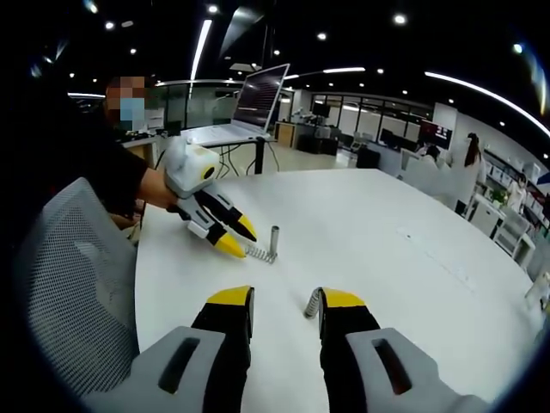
is the point at 321,108 closer than 700 centimeters to the camera
Reply YES or NO.
=> YES
is the point at 156,93 closer than 300 centimeters to the camera
Reply YES or NO.
=> NO
is the point at 343,234 closer than 20 centimeters to the camera
Reply YES or NO.
=> NO
is the point at 391,150 closer than 520 centimeters to the camera
Reply YES or NO.
=> YES
is the point at 418,169 closer than 56 centimeters to the camera
Reply YES or NO.
=> NO
is the point at 160,275 closer than 10 centimeters to the camera
Reply YES or NO.
=> NO
